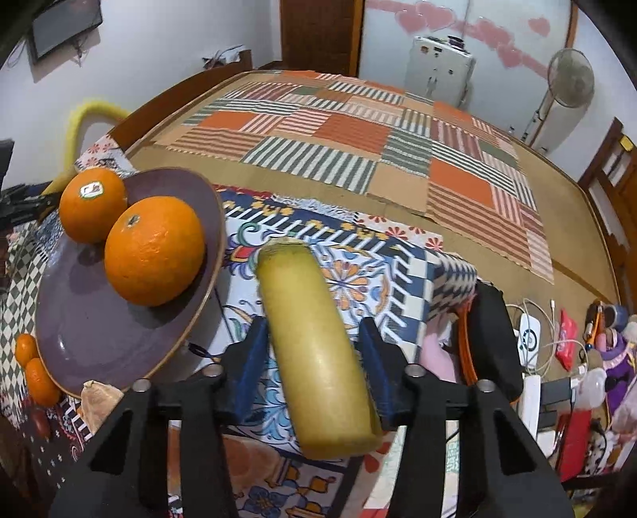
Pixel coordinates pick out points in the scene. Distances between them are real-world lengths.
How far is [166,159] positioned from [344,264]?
0.633m

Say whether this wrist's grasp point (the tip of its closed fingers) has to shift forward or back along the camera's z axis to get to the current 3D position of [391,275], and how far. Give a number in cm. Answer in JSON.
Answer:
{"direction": "forward", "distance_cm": 2.4}

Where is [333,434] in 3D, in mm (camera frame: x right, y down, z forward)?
(8, 63, 75)

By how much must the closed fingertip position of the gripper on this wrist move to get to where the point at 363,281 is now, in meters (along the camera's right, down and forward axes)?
(0.031, -0.026, 0.022)

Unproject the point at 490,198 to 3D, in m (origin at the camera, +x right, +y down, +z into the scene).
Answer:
(0.446, -0.164, 0.479)

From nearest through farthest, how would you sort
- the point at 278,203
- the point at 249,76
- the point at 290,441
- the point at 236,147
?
the point at 290,441 → the point at 278,203 → the point at 236,147 → the point at 249,76

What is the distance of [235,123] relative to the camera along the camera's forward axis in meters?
0.622

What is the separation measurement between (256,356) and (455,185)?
0.588 metres

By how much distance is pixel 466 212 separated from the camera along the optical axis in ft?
1.465

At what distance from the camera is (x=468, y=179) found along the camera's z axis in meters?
0.508

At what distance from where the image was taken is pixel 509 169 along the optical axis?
568 mm

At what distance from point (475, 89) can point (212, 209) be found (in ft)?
6.536

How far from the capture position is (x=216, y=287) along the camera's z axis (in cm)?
14.8

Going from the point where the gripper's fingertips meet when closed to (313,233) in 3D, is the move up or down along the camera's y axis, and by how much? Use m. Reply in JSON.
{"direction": "up", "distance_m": 0.058}

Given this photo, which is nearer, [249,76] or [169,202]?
[169,202]

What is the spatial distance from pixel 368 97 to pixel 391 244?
2.795ft

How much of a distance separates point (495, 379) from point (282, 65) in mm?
3005

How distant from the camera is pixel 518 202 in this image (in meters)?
0.486

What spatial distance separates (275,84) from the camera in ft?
2.664

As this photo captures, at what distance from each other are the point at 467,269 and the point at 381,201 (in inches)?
10.32

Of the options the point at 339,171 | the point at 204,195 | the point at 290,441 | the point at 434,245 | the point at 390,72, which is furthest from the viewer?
the point at 390,72

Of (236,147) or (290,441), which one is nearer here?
(290,441)

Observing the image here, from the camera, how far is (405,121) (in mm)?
646

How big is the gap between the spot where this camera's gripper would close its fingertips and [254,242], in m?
0.076

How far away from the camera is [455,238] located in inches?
16.15

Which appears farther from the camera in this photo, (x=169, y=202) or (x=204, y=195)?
(x=204, y=195)

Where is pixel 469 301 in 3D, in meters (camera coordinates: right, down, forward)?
(0.206, 0.049, 0.272)
